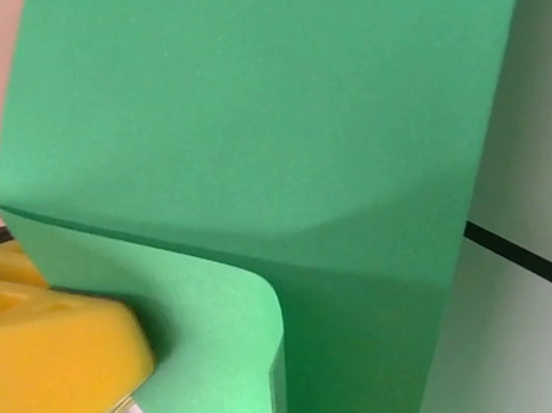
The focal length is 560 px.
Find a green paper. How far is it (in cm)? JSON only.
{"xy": [252, 85], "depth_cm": 9.8}
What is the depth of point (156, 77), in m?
0.101
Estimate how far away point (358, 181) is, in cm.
9.8
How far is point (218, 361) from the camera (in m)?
0.110
